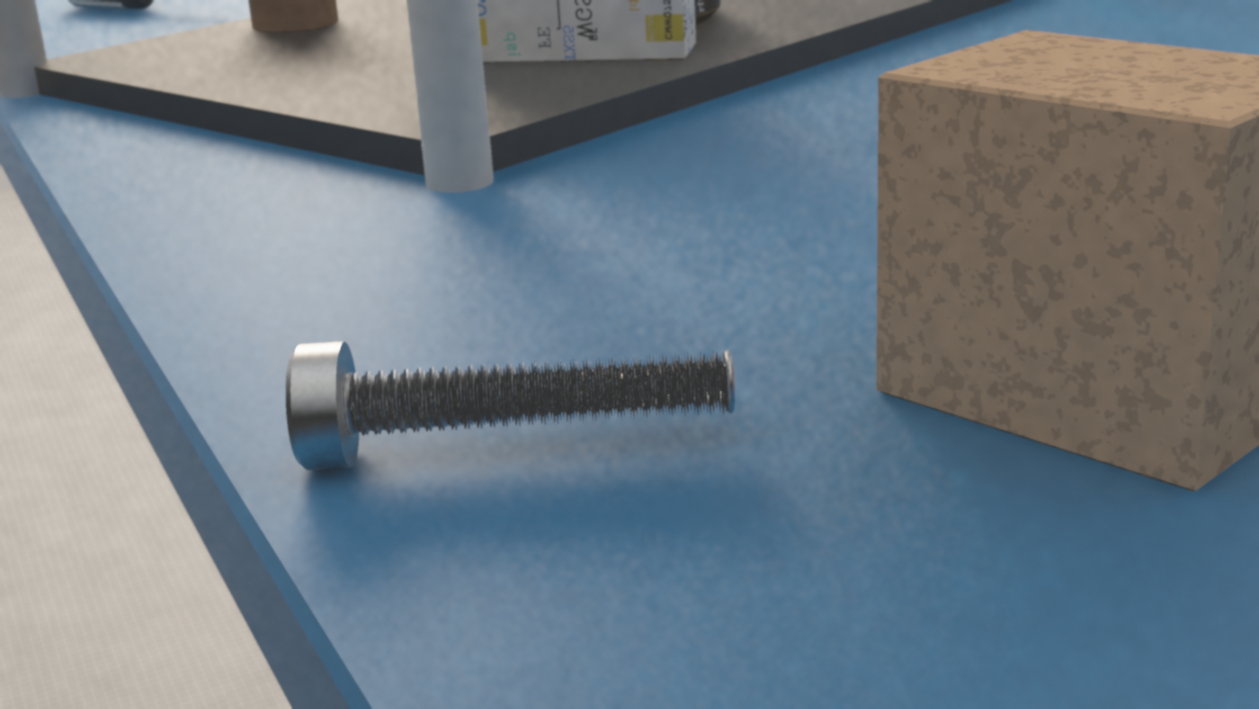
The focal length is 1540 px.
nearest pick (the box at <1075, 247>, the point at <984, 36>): the box at <1075, 247>
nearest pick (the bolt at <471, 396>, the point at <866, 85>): the bolt at <471, 396>
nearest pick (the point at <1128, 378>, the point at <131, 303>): the point at <1128, 378>
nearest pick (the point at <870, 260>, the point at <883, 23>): the point at <870, 260>
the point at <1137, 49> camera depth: 28.0 centimetres
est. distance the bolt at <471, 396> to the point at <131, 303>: 13.4 centimetres
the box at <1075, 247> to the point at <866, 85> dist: 29.8 centimetres
